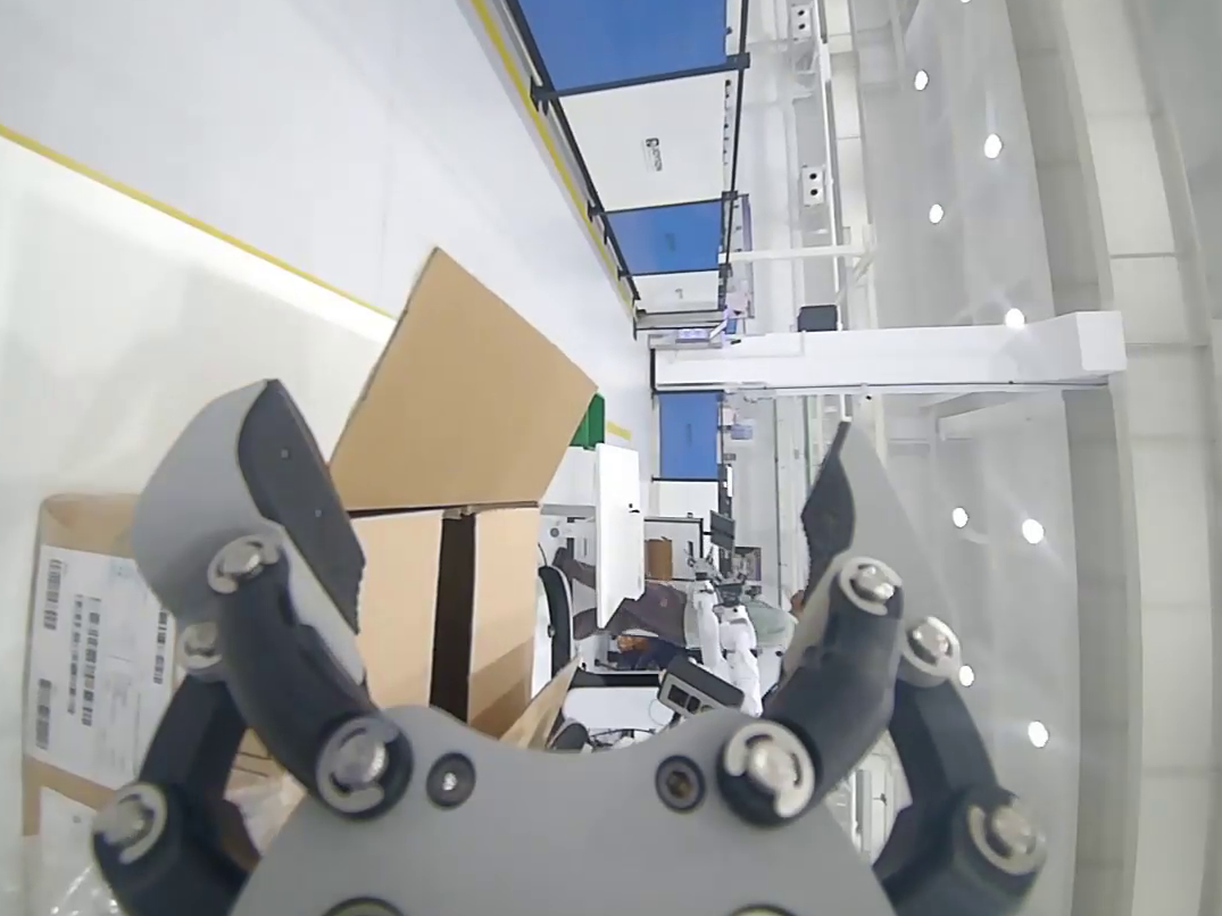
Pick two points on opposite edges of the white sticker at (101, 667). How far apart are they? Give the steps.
Actual size ≈ 8.9 cm
Edge pixels: (91, 779), (111, 556)
Size in the image = sqrt((111 - 91)^2 + (779 - 556)^2) = 224 px
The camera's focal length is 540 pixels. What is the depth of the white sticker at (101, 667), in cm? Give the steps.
Distance = focal length * actual size / size in the image = 540 * 8.9 / 224 = 21.5 cm
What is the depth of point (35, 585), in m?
0.235
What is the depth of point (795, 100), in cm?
594.9
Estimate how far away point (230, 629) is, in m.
0.071
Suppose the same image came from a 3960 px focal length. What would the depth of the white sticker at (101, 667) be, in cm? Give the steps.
Distance = focal length * actual size / size in the image = 3960 * 8.9 / 224 = 157.3 cm
